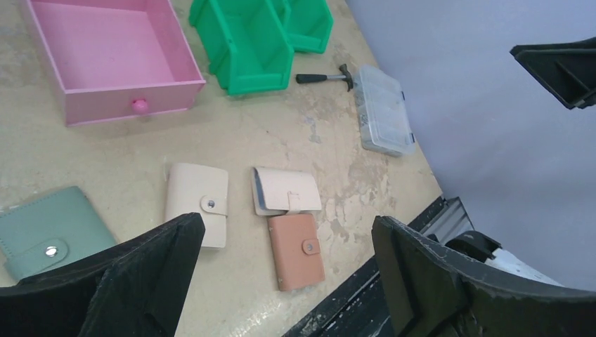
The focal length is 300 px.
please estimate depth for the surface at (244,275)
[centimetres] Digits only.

41.1

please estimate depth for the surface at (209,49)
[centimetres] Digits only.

47.6

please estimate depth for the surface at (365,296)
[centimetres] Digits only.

52.1

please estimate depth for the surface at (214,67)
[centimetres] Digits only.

47.5

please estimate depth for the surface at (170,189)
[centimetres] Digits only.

37.2

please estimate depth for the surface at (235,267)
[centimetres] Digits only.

40.8

